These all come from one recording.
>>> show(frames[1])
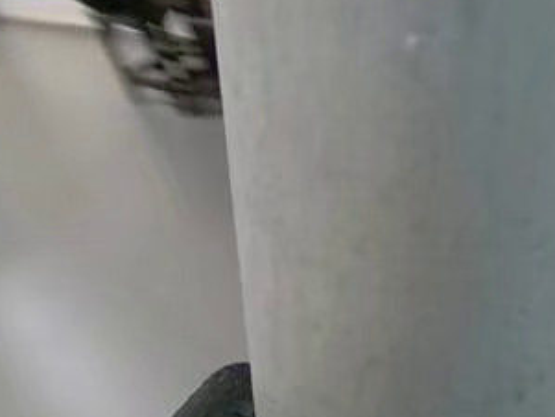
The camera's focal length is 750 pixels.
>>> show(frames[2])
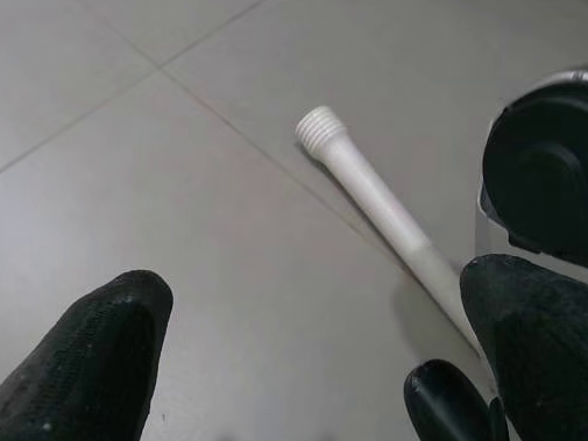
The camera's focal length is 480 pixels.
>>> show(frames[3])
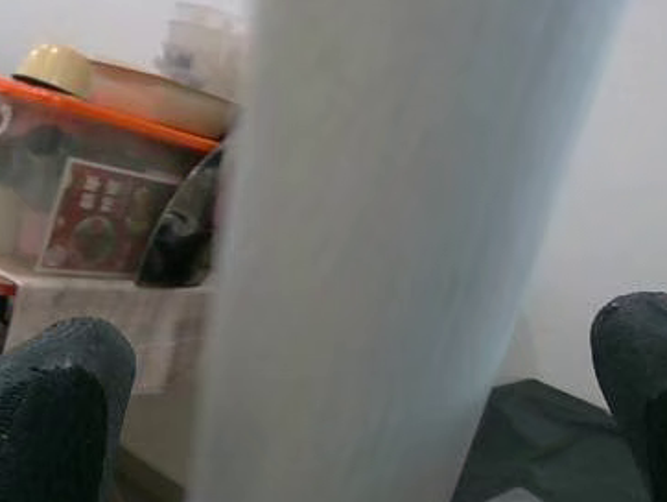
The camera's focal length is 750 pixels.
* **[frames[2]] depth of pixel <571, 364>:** 67 mm
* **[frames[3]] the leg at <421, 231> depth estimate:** 72 mm
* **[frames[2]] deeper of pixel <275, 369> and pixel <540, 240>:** pixel <275, 369>
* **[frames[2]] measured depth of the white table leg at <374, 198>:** 565 mm
